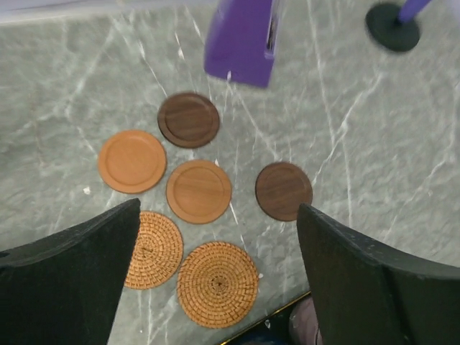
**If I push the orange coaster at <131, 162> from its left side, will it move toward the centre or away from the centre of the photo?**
toward the centre

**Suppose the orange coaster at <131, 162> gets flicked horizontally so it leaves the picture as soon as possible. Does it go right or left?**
left

